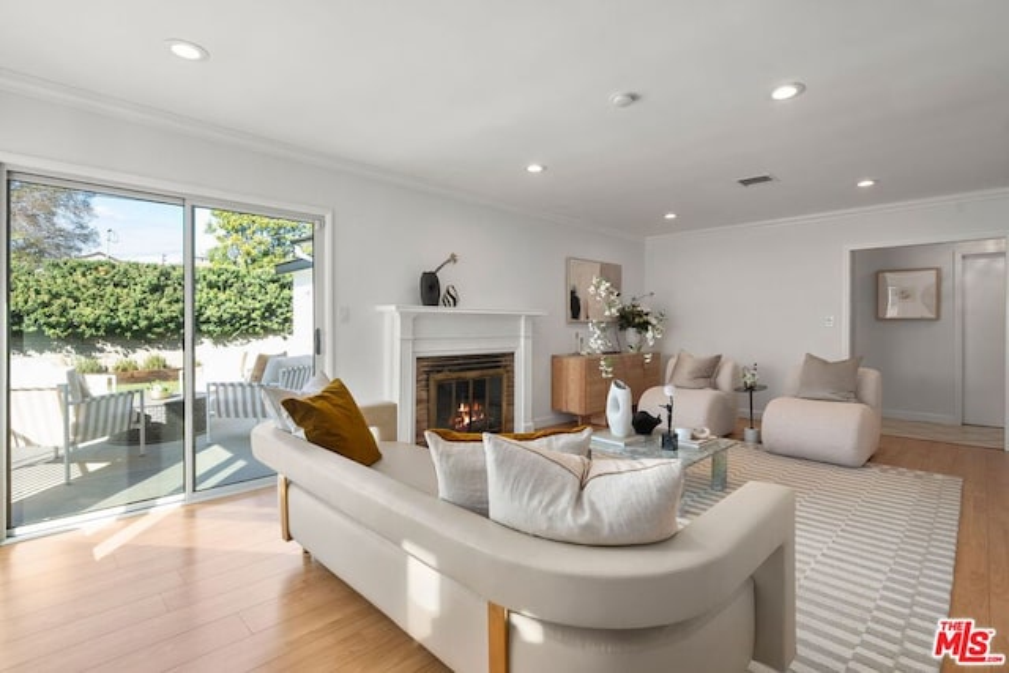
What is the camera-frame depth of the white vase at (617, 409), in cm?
333.0
